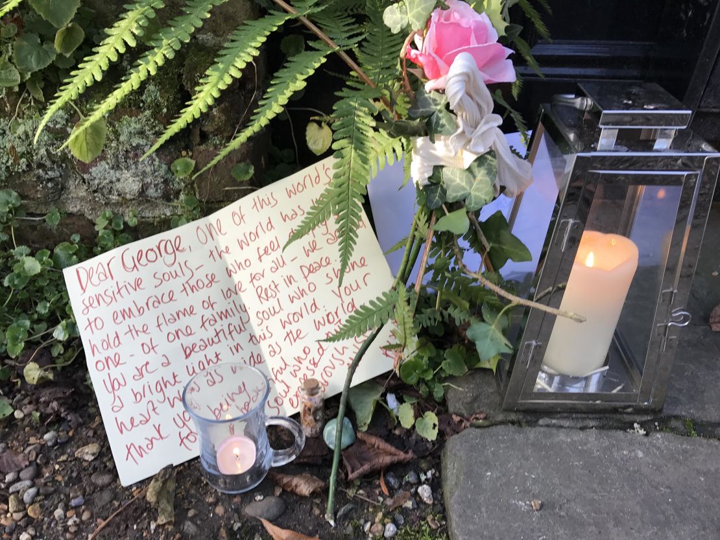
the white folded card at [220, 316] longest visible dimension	33.4 centimeters
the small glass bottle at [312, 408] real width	2.4 centimeters
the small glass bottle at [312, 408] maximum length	5.7 centimeters
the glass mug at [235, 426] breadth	12.1 centimeters
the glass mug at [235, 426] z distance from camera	77.6 centimeters
